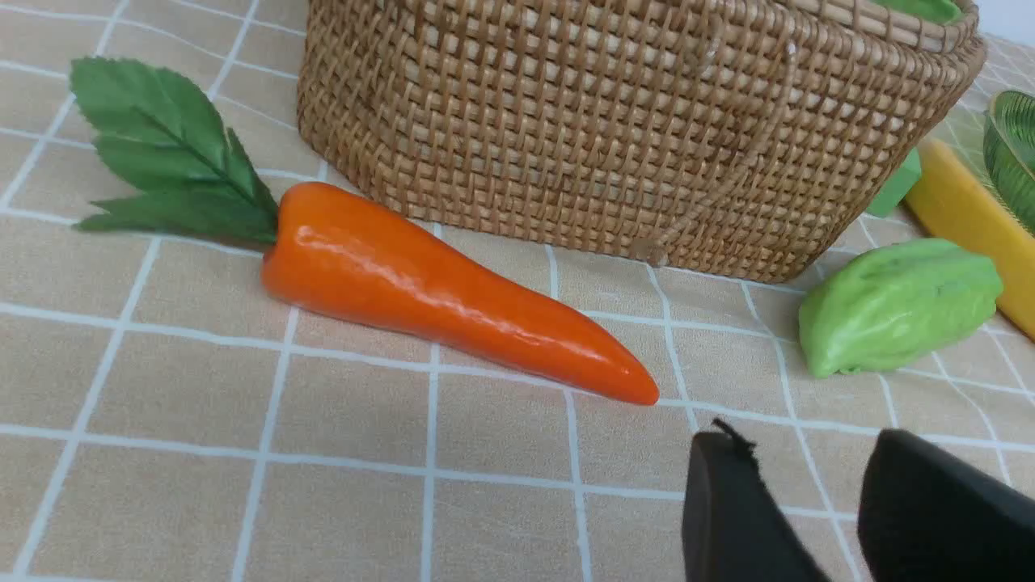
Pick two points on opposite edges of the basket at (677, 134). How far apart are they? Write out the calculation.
Real size ≈ 24.2 cm
Edges: (306, 141), (918, 141)
Size in the image = 918 - 306 = 612 px
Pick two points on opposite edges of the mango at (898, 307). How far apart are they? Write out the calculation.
Real size ≈ 4.7 cm
Edges: (879, 248), (916, 359)
Size in the image = sqrt((916 - 879)^2 + (359 - 248)^2) = 117 px
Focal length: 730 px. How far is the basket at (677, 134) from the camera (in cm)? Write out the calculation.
Distance = focal length * real size / size in the image = 730 * 24.2 / 612 = 28.9 cm
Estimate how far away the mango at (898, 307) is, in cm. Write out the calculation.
Distance = focal length * real size / size in the image = 730 * 4.7 / 117 = 29.3 cm
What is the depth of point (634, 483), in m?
0.234
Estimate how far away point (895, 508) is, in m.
0.104
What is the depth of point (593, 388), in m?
0.251
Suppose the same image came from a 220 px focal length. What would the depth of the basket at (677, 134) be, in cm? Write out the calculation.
Distance = focal length * real size / size in the image = 220 * 24.2 / 612 = 8.7 cm
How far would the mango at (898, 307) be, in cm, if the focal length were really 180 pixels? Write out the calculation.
Distance = focal length * real size / size in the image = 180 * 4.7 / 117 = 7.2 cm
